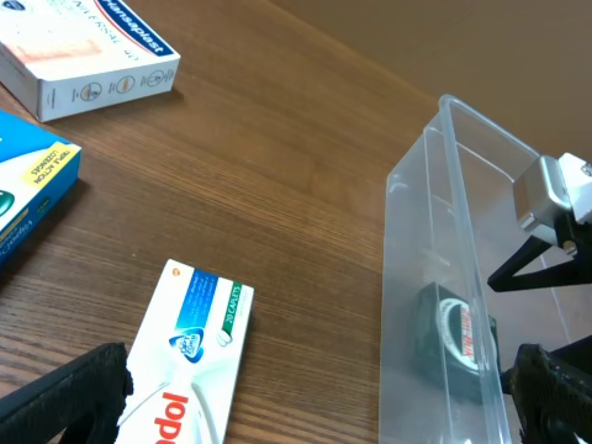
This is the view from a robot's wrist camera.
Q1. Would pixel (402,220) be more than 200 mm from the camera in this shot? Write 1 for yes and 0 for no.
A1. 1

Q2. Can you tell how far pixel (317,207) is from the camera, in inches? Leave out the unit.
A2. 13

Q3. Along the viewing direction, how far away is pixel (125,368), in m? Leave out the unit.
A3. 0.10

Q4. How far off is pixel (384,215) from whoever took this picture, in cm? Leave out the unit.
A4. 37

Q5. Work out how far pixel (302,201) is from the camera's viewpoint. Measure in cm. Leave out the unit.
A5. 33

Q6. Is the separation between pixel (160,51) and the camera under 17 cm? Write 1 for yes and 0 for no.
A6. 0

